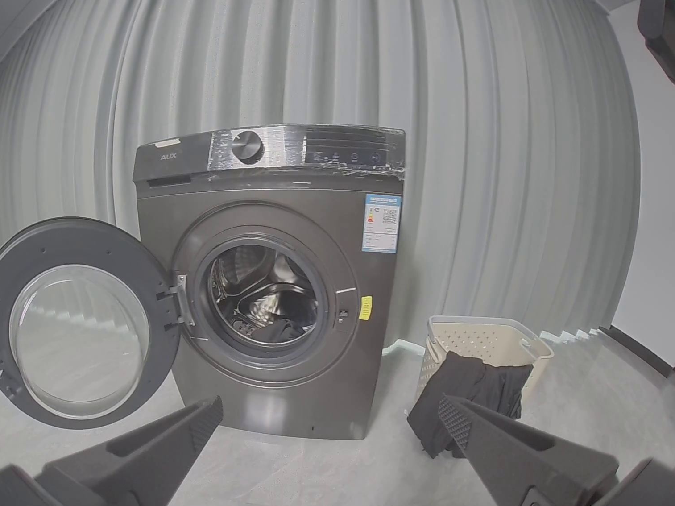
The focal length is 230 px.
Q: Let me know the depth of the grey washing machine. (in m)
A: Around 0.816 m
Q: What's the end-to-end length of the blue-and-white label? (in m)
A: Around 0.109 m
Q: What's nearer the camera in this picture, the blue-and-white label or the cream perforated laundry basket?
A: The blue-and-white label
